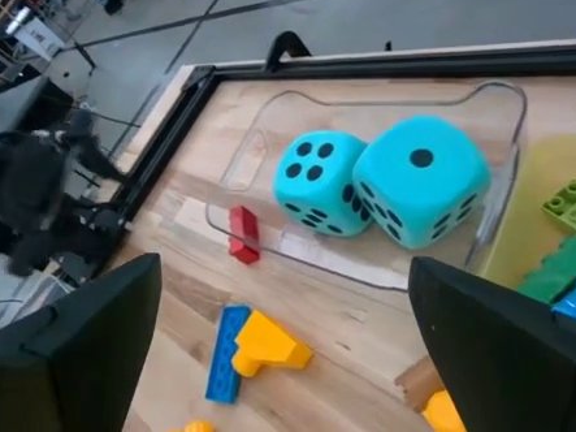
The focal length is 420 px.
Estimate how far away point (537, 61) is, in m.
0.388
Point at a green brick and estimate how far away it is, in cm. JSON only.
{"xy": [549, 281], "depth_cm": 27.7}
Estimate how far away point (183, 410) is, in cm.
45.0
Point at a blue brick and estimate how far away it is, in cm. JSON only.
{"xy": [222, 384], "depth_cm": 42.5}
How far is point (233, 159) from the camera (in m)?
0.628
